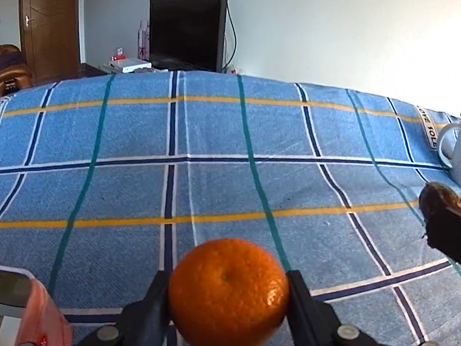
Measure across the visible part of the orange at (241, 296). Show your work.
Real size ~ 4.3 cm
Opposite edges: (168, 296), (288, 296)
Size in the image = 288 - 168 = 120 px
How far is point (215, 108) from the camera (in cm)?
29.9
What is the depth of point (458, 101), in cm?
76.8
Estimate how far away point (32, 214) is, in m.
0.197
